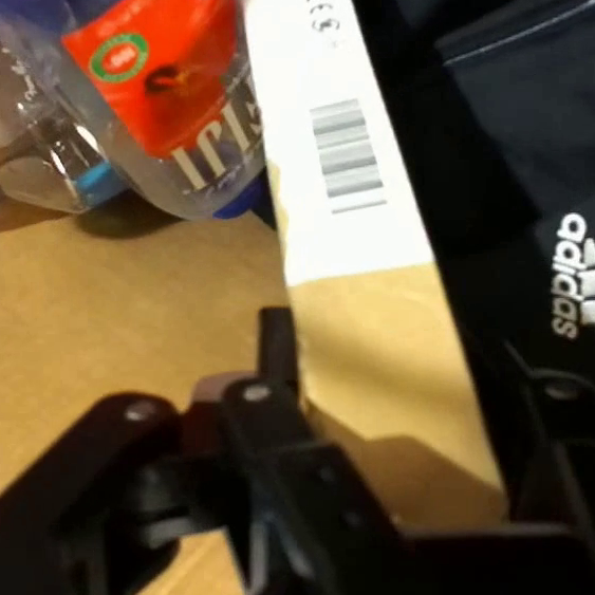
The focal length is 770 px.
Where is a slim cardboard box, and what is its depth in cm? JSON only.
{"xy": [372, 328], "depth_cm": 14.3}
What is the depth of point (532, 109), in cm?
17.9
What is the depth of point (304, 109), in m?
0.169
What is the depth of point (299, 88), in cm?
17.2
